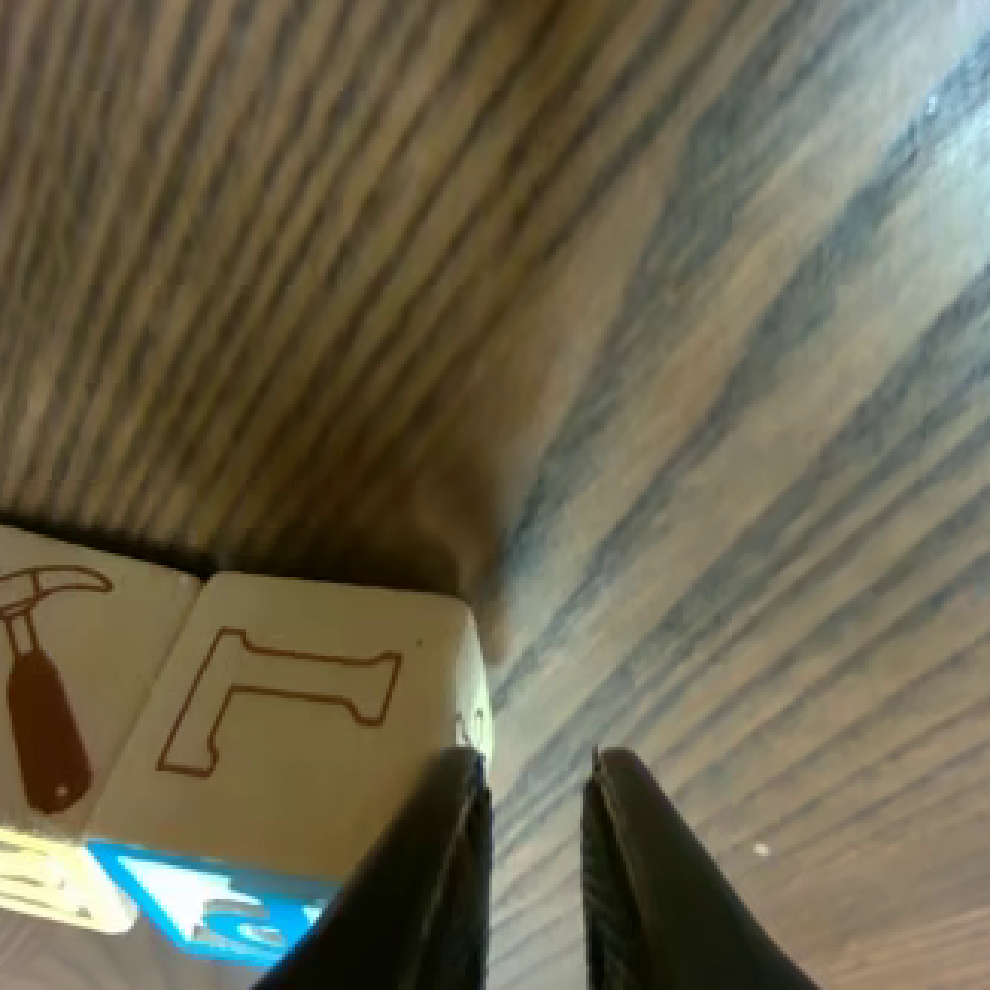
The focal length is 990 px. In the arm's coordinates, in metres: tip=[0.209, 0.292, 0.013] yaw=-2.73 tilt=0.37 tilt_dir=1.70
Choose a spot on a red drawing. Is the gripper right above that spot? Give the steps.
Red drawing: pixel (56, 766)
Where the gripper would land: (551, 600)
Offset right in the picture ≈ -0.046 m
Offset up in the picture ≈ 0.003 m
Picture right, in the arm's axes = (cos(yaw), sin(yaw)) = (cos(-2.73), sin(-2.73)) = (-0.916, -0.400)
Picture up, in the arm's axes = (-sin(yaw), cos(yaw)) = (0.400, -0.916)
Move = offset right · picture right + offset up · picture up = -0.046 · (-0.916, -0.400) + 0.003 · (0.400, -0.916) = (0.043, 0.016) m
Goal = tip + move = (0.209, 0.292) + (0.043, 0.016) = (0.252, 0.308) m
Distance to move = √(0.043² + 0.016²) = 0.046 m
Lined up (within 0.02 m)? 0.046 ≥ 0.02, so no
